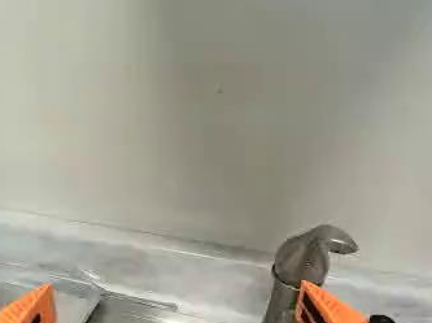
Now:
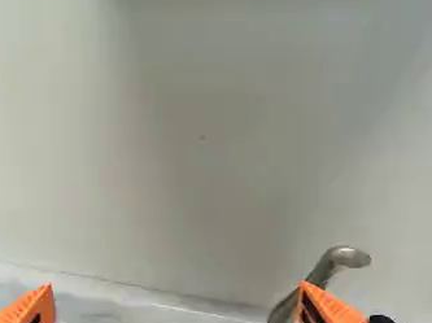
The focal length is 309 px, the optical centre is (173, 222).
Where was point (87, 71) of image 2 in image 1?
[114, 28]
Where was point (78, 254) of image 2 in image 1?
[102, 205]
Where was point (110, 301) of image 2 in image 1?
[132, 247]
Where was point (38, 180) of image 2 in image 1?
[66, 134]
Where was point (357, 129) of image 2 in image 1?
[363, 82]
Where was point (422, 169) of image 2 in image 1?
[421, 120]
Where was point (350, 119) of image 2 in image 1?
[358, 73]
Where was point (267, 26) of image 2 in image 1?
out of view
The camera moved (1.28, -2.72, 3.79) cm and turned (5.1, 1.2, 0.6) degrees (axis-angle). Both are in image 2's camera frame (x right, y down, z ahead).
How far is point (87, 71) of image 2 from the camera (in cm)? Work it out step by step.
Same point in image 1: (114, 28)
Lens distortion: small
With the camera's turn undone = (114, 28) rotated by (-5.1, -1.2, -0.6) degrees = (109, 64)
Parallax in x = 109 − 87 = 22 px
Pixels from centre = 109 − 173 = -64 px
Depth = (focal length × move right − pixels from centre × move ahead) / parallax = (309 × 1.28 − (-64) × 3.79) / 22 = (395.52 − (-242.56)) / 22 = 638.08 / 22 = 29.0 cm
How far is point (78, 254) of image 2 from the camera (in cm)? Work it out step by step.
Same point in image 1: (102, 205)
Lens distortion: small
With the camera's turn undone = (102, 205) rotated by (-5.1, -1.2, -0.6) degrees = (95, 233)
Parallax in y = 233 − 254 = -21 px
Pixels from centre = 233 − 222 = 11 px
Depth = (focal length × move down − pixels from centre × move ahead) / parallax = (309 × (-2.72) − 11 × 3.79) / (-21) = (-840.48 − 41.69) / (-21) = -882.17 / (-21) = 42.0 cm
